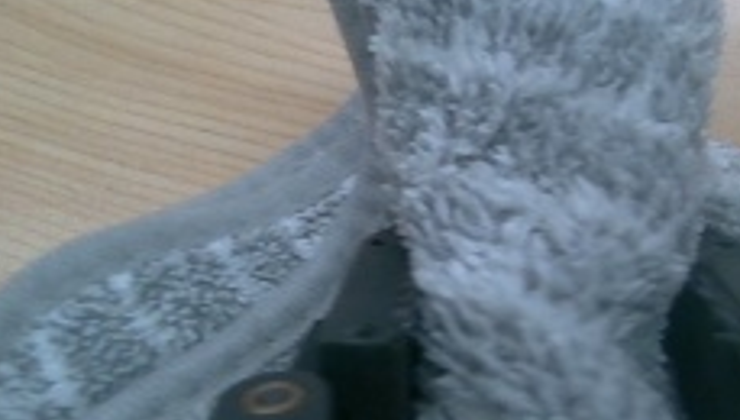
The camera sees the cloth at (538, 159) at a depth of 8 cm.
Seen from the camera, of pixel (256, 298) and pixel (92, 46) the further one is pixel (92, 46).
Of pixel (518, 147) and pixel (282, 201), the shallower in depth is pixel (518, 147).
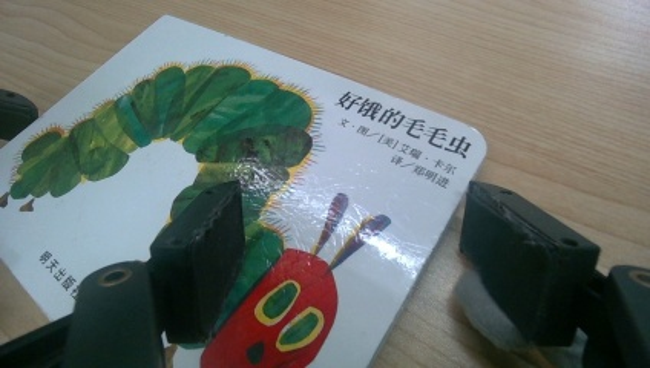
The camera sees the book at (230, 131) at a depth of 13 cm.
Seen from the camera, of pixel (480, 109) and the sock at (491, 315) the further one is pixel (480, 109).
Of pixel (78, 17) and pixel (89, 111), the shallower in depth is pixel (89, 111).
